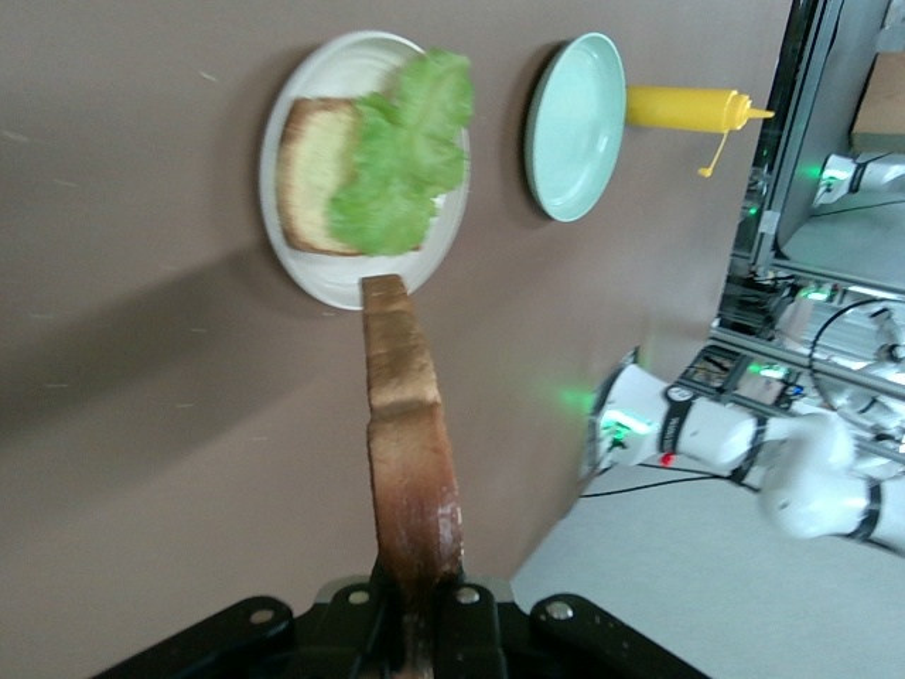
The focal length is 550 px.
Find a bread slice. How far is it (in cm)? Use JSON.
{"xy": [318, 140], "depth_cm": 36.5}
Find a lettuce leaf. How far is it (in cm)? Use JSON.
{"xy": [410, 159], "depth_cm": 40.2}
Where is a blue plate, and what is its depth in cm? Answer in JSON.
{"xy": [576, 113], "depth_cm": 64.2}
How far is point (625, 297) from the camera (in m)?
0.981
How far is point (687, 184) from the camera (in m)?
1.062
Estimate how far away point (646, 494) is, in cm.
118.4
